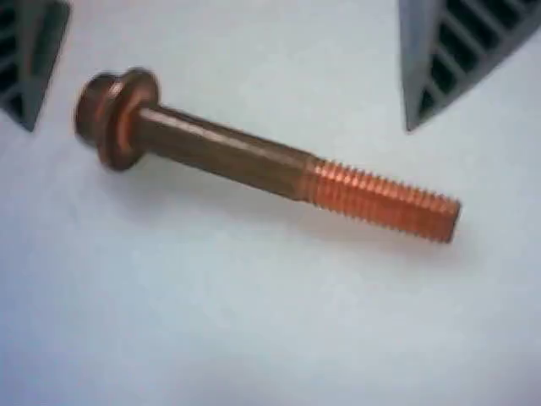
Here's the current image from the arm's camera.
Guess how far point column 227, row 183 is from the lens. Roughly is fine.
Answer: Approx. 19 cm
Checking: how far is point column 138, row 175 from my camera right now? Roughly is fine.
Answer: Approx. 19 cm
